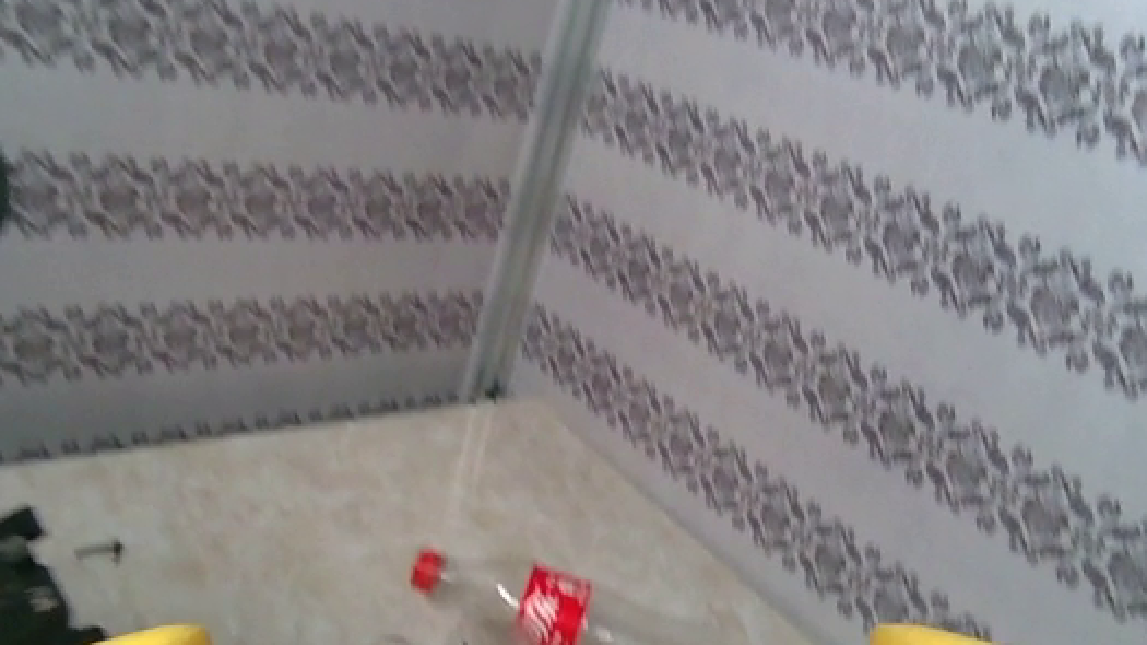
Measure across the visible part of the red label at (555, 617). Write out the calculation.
True span: about 4.4 cm
Edges: (521, 606), (581, 626)
Apparent span = sqrt((581 - 521)^2 + (626 - 606)^2) = 63 px
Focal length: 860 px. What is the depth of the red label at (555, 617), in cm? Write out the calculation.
Depth = focal length * true span / apparent span = 860 * 4.4 / 63 = 60.1 cm
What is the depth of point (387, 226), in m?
0.864
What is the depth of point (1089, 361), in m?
0.563
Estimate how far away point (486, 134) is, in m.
0.882
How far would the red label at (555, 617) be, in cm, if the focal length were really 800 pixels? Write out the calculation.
Depth = focal length * true span / apparent span = 800 * 4.4 / 63 = 55.9 cm
